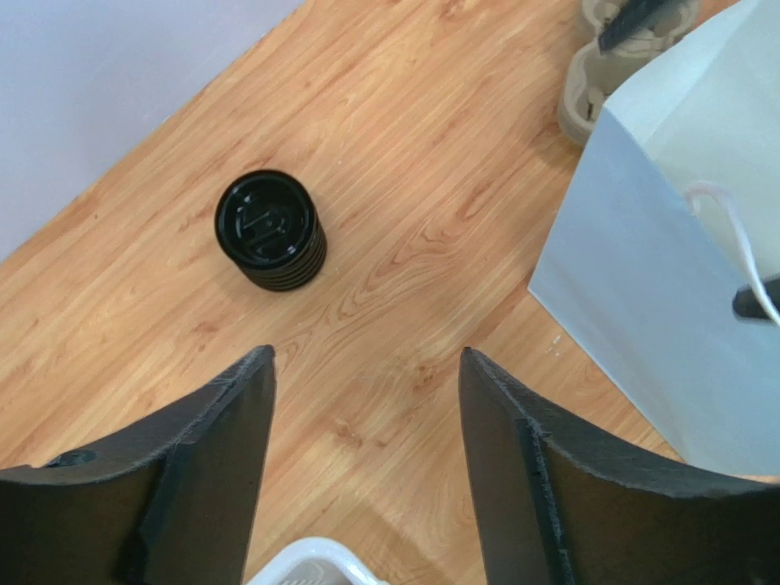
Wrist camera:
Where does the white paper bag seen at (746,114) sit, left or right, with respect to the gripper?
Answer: Right.
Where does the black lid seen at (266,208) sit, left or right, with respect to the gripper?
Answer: Left.
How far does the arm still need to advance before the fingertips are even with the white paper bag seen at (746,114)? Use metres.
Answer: About 0.205 metres.
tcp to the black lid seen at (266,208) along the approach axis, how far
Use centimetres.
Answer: About 28.4 centimetres.
